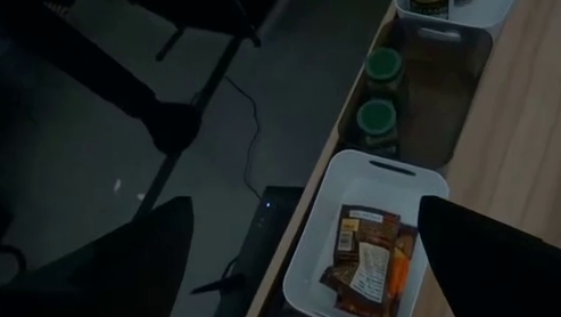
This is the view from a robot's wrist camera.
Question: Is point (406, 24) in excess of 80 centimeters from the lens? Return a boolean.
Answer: false

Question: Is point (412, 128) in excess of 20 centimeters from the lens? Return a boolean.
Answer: true

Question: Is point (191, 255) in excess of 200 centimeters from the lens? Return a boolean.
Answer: false

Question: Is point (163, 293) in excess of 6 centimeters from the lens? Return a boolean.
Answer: true

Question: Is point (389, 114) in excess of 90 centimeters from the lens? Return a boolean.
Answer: false

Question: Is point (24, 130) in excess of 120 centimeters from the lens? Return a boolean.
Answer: true

